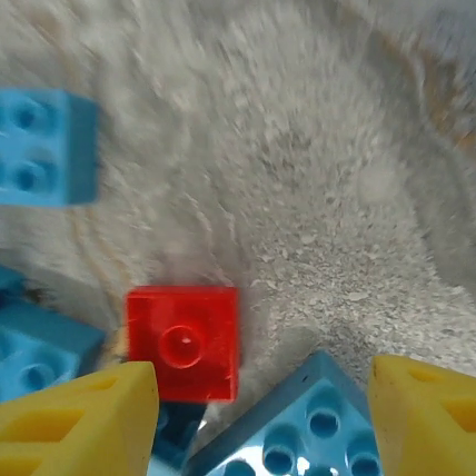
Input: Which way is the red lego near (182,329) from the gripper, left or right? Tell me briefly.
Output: Horizontally, the red lego near (182,329) is offset from the gripper to the left.
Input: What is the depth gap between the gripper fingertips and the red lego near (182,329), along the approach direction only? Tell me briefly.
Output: The axial distance from the jaws to the red lego near (182,329) is 0.029 m.
